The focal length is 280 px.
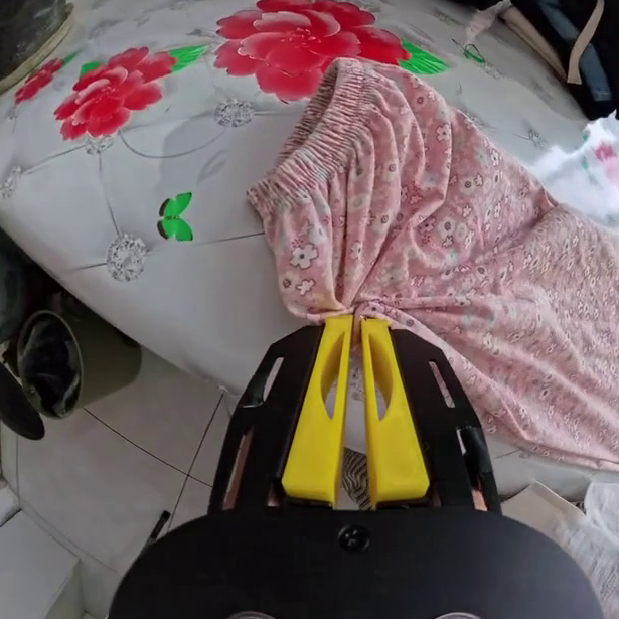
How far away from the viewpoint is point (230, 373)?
0.703 feet

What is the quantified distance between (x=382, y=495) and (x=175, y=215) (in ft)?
0.740

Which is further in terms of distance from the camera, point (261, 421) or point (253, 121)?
point (253, 121)

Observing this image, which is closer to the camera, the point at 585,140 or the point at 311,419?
the point at 311,419

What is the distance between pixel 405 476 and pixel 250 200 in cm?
20.5

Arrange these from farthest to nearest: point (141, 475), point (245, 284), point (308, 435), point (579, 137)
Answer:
point (141, 475) > point (579, 137) > point (245, 284) > point (308, 435)

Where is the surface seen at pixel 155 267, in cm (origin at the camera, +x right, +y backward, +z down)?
(-11.9, -20.3, -3.2)

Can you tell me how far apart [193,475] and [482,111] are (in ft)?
4.635

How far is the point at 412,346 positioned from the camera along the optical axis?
0.324 feet

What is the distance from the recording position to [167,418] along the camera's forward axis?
104.9 cm

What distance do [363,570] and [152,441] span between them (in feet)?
4.277

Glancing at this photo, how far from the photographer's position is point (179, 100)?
0.219 metres

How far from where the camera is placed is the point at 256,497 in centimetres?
5.9

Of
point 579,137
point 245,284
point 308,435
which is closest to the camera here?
point 308,435

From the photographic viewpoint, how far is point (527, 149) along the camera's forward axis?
261 millimetres

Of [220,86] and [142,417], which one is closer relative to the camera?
[220,86]

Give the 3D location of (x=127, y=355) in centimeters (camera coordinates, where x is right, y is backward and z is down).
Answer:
(-67.7, -93.4, 16.0)

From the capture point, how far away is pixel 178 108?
21.8 cm

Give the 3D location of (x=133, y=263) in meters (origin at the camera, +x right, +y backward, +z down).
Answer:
(-0.139, -0.201, -0.036)

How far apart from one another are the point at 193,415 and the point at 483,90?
1.277 meters

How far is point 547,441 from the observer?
0.677 feet

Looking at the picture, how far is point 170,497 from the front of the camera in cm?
101.3

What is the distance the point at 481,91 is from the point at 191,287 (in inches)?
16.17
